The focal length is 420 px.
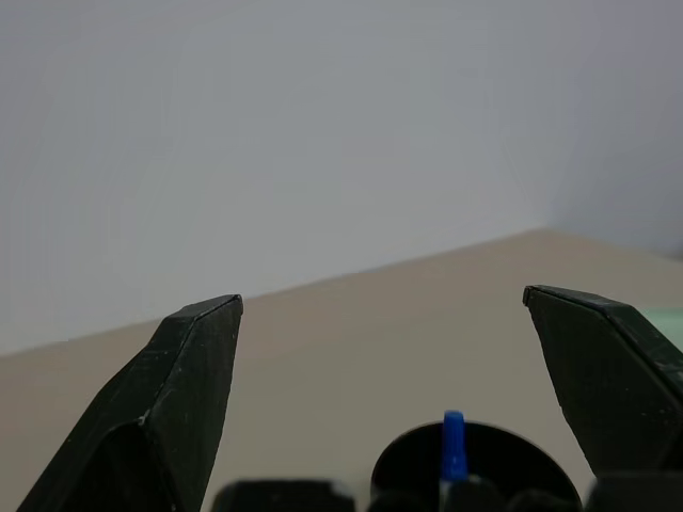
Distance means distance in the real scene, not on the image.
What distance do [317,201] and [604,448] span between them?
0.59m

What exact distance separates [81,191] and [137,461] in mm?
580

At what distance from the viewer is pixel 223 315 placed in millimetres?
92

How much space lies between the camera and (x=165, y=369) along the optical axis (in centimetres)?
6.6

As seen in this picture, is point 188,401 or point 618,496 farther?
point 188,401

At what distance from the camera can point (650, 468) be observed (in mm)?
65

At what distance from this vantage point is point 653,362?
0.07m

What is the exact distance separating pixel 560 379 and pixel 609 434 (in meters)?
0.02

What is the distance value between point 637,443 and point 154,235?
603 mm

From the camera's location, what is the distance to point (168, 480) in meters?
0.06

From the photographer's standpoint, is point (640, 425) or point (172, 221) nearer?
point (640, 425)

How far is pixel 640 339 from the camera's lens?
0.07 meters

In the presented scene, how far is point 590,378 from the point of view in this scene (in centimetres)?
7.9

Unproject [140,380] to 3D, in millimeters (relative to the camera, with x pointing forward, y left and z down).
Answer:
(64, 31, 19)

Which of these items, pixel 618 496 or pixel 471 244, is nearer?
pixel 618 496

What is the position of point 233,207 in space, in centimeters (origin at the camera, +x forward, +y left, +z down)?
(60.8, 15.6, -7.3)

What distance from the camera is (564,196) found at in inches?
32.66
